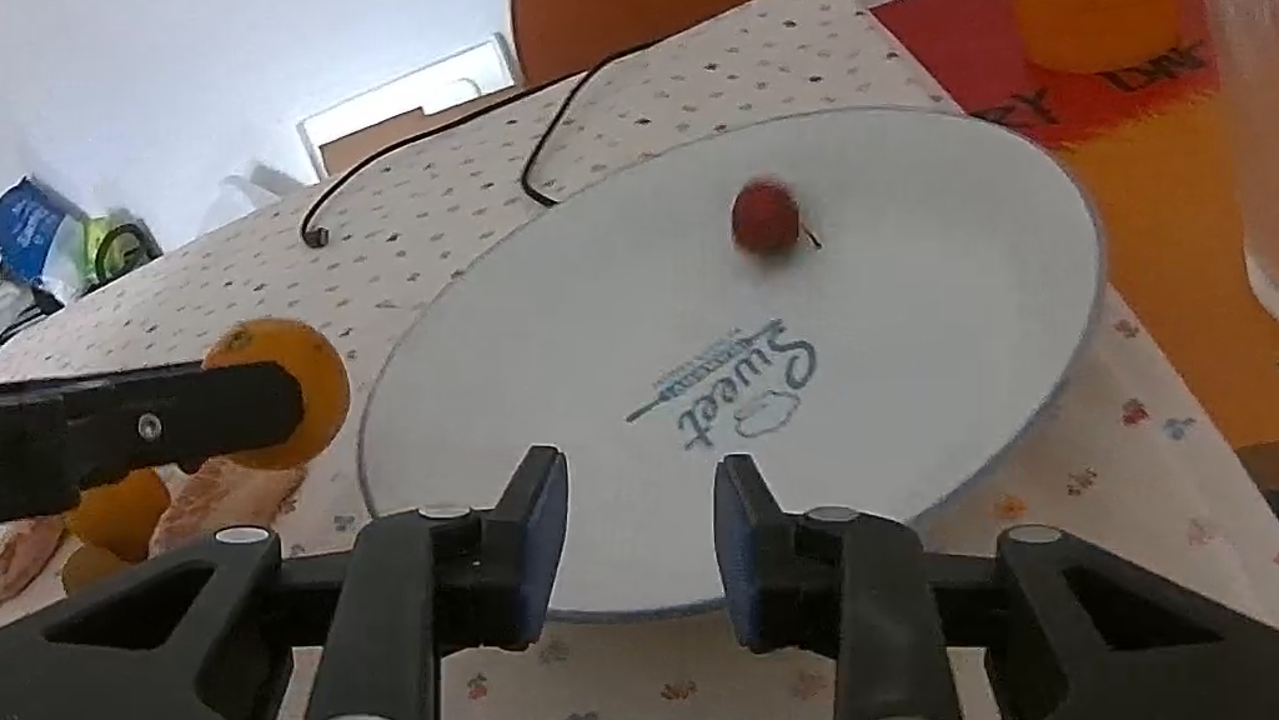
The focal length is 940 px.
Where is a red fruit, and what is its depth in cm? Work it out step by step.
Location: (763, 215)
Edge pixels: (767, 179), (767, 255)
Size in the image = 255 - 179 = 76 px
Real size ≈ 2.4 cm
Depth = focal length · real size / size in the image = 940 · 2.4 / 76 = 29.7 cm
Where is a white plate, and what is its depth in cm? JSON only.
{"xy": [873, 368], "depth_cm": 24.0}
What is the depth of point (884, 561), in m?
0.086
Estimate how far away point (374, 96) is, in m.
1.760
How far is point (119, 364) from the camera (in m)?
0.469
